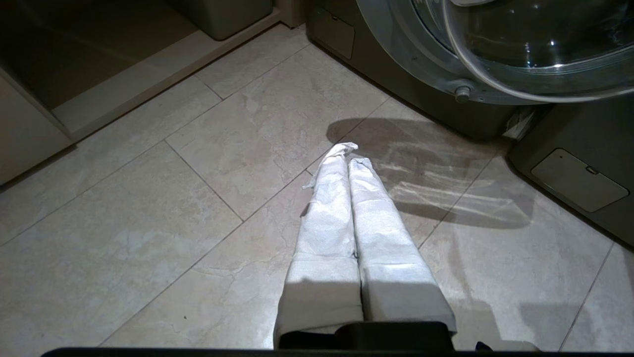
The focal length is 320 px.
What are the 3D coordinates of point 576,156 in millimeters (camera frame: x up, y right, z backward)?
(59, 573, -717)

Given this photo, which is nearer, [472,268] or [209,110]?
[472,268]

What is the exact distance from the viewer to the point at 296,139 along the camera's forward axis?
35.19 inches

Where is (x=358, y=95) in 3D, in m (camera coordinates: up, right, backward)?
(0.268, 0.123, -0.989)

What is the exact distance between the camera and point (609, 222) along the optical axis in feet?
2.497

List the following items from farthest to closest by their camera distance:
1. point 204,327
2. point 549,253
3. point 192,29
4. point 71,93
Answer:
point 192,29
point 71,93
point 549,253
point 204,327

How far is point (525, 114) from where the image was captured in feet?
2.672

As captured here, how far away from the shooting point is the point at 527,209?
821 millimetres

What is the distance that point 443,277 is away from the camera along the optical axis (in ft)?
2.385

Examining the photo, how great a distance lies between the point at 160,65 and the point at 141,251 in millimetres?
558

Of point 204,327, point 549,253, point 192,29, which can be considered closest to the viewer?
point 204,327

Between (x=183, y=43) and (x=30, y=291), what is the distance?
76.1cm

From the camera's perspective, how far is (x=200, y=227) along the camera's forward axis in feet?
2.485

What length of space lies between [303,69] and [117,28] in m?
0.606

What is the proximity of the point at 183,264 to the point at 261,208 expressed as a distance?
21.3 cm

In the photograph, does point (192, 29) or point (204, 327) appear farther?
point (192, 29)

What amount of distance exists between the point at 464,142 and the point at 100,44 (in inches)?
44.19

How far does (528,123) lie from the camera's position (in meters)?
0.828

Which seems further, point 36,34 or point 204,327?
point 36,34

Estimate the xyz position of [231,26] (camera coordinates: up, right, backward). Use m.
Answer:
(0.490, -0.272, -1.008)

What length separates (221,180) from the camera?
2.691 feet

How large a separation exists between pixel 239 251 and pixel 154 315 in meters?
0.209

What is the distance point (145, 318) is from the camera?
25.97 inches
